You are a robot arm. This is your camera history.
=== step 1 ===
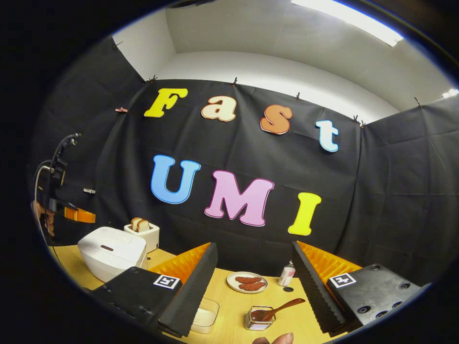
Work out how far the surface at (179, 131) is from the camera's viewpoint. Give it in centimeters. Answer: Its depth is about 95.4 centimetres.
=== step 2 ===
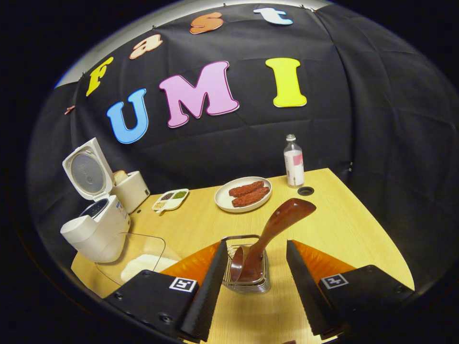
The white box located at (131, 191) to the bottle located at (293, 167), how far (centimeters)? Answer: Just about 72.6 centimetres.
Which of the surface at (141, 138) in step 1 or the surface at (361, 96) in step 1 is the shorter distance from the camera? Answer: The surface at (141, 138) in step 1 is closer.
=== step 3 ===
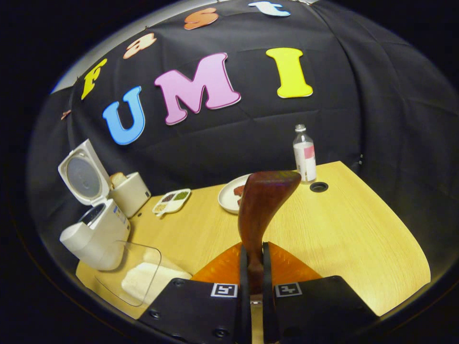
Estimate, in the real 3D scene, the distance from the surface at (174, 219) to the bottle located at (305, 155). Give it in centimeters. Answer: 46.4 centimetres or so.
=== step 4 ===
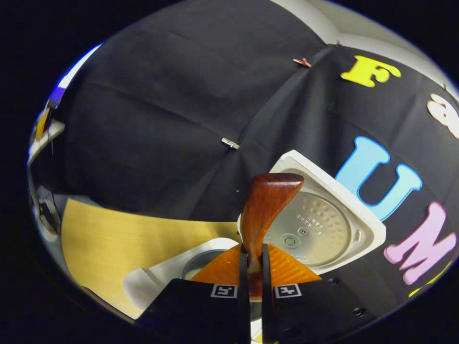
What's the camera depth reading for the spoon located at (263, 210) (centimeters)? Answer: The spoon located at (263, 210) sits about 8.8 centimetres away.
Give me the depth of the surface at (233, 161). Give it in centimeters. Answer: Roughly 81.1 centimetres from the viewpoint.
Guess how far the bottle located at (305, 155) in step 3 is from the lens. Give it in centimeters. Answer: Roughly 37.8 centimetres from the viewpoint.
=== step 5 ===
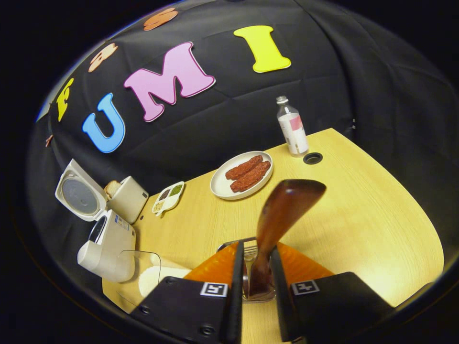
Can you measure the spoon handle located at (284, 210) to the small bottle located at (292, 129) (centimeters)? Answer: Around 33.5 centimetres.
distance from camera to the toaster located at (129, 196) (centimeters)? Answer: Somewhere near 60.3 centimetres.
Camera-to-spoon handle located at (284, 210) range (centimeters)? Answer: It's roughly 8.1 centimetres from the lens.
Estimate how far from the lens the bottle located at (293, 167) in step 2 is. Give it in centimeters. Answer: Around 44.6 centimetres.
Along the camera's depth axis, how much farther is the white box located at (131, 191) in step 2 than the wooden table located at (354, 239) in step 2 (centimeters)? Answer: I'd say 43.5 centimetres.
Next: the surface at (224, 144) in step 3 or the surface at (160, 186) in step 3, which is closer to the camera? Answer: That's the surface at (224, 144) in step 3.
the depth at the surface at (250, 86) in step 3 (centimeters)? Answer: I'd estimate 53.1 centimetres.
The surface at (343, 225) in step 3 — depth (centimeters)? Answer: I'd say 22.7 centimetres.
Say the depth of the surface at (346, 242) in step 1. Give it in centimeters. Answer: Around 70.2 centimetres.
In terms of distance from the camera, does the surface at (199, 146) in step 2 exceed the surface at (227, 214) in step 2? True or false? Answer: True
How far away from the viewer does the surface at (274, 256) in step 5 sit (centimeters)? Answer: It's roughly 10.1 centimetres from the lens.
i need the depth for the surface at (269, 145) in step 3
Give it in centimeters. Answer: 63.7 centimetres, roughly.
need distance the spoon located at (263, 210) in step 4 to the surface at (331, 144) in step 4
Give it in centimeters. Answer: Around 60.6 centimetres, point to point.
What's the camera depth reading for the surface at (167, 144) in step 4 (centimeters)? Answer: It's 76.2 centimetres away.
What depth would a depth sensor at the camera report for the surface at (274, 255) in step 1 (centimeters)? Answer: I'd say 77.5 centimetres.
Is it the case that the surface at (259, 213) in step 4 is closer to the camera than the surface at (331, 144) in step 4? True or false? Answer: True
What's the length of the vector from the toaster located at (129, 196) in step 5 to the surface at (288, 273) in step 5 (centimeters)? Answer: It comes to 74.1 centimetres.
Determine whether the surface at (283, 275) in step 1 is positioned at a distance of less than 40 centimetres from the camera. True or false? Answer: False
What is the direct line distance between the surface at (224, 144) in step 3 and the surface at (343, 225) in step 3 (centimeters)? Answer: My estimate is 56.6 centimetres.
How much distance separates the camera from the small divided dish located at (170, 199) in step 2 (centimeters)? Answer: Looks like 63.3 centimetres.
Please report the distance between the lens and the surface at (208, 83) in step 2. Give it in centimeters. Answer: 58.6 centimetres or so.
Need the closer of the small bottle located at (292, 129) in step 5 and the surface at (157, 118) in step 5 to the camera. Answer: I'd say the small bottle located at (292, 129) in step 5.
